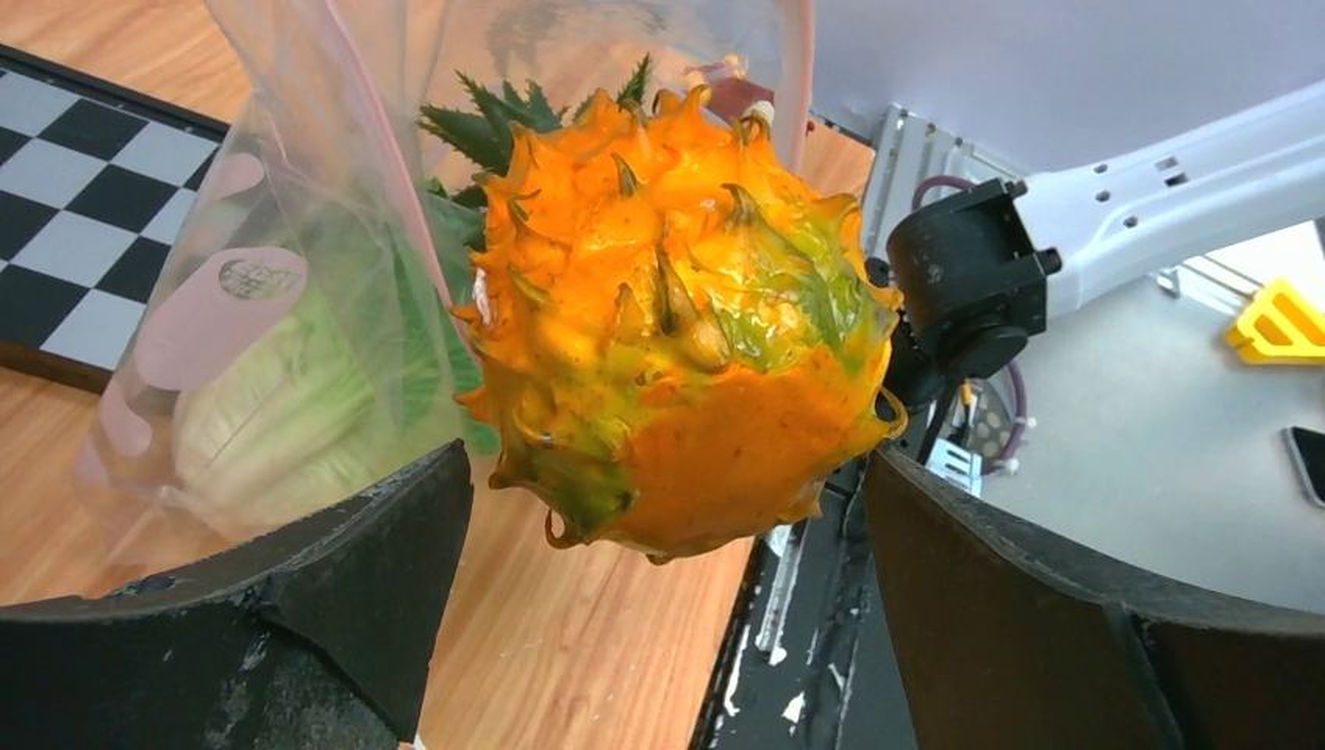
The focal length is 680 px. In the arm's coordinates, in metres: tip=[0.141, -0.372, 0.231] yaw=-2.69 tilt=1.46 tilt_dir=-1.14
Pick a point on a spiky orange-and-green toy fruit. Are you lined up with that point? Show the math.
Spiky orange-and-green toy fruit: at (680, 328)
Where the gripper would land, going straight down: (668, 460)
Error right in the image: about -0.009 m
Error up in the image: about 0.001 m
Image right, in the arm's axes = (cos(yaw), sin(yaw)) = (cos(-2.69), sin(-2.69)) = (-0.900, -0.436)
Image up, in the arm's axes = (-sin(yaw), cos(yaw)) = (0.436, -0.900)
Move = error right * image right + error up * image up = -0.009 * (-0.900, -0.436) + 0.001 * (0.436, -0.900) = (0.009, 0.003) m
New position = tip + move = (0.141, -0.372) + (0.009, 0.003) = (0.150, -0.369) m
Length of the move = sqrt(0.009^2 + 0.003^2) = 0.009 m
Lined up (within 0.02 m)? 0.009 < 0.02, so yes
